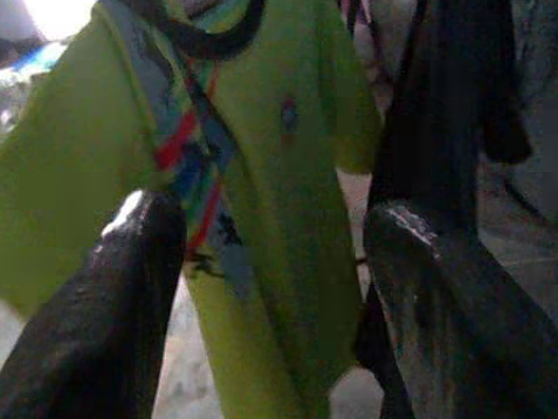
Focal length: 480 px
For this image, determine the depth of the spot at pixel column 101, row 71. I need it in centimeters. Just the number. 23.9
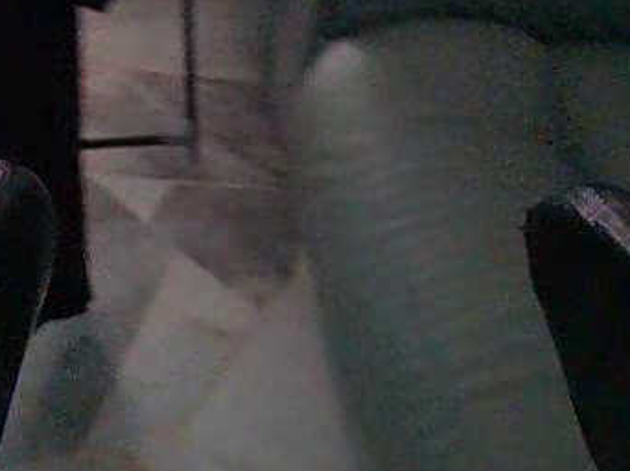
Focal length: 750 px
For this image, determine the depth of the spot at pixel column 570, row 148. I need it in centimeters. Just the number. 67.0
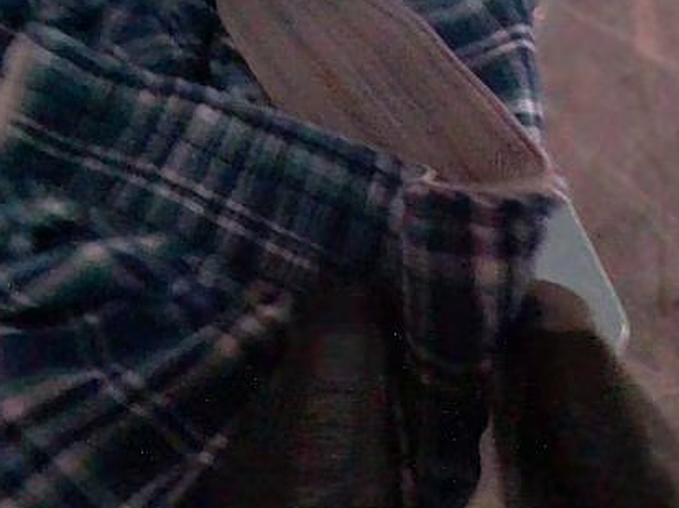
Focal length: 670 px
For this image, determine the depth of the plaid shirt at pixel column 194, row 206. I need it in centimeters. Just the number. 11.4
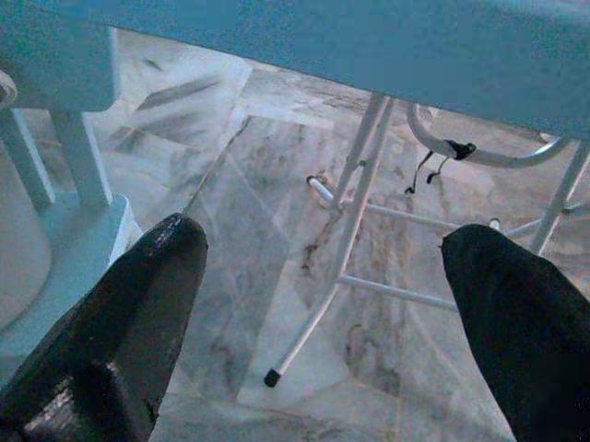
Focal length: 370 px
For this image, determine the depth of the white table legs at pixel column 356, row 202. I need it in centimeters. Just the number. 69.1
